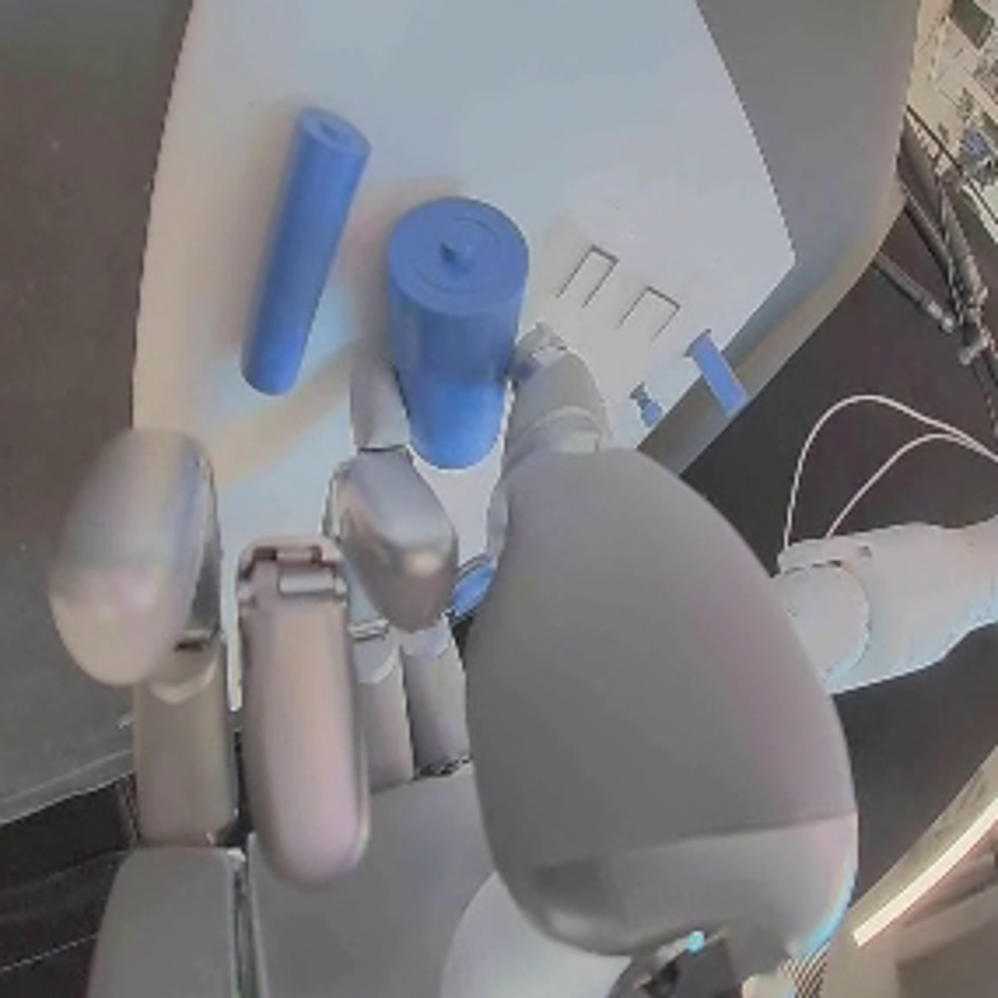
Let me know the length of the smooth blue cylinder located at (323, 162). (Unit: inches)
1.9 in
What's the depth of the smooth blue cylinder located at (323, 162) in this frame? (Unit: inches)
2.8 in
